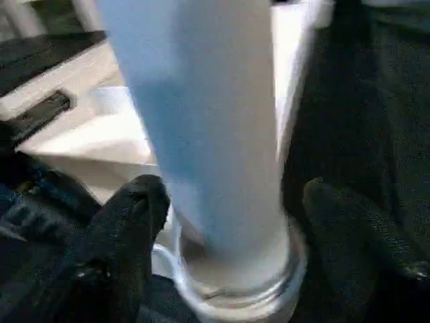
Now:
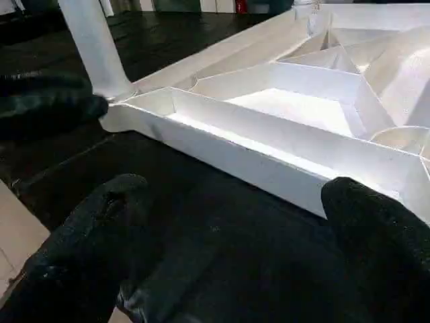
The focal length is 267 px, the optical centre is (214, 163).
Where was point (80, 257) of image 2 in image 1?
on the gripper
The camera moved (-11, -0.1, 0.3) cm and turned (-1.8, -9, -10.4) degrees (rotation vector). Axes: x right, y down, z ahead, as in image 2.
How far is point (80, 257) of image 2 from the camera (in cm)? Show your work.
In image 1: it moves with the camera, so can't triangulate
Depth by eye ≈ 6.2 cm
